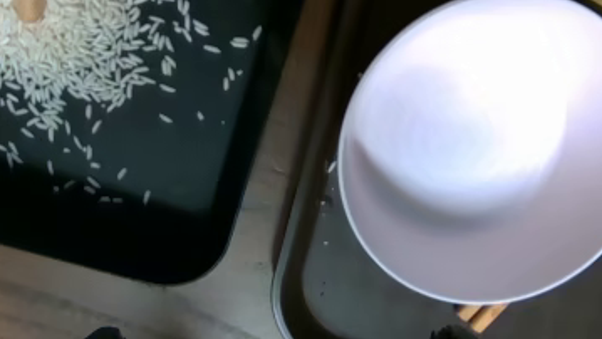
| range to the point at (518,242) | 0.241 m |
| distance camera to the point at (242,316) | 0.268 m |
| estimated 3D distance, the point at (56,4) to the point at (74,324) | 0.151 m |
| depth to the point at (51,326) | 0.261 m |
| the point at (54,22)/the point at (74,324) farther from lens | the point at (74,324) |
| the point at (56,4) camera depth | 0.217 m |
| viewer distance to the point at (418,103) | 0.240 m |
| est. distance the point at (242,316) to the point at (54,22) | 0.159 m |
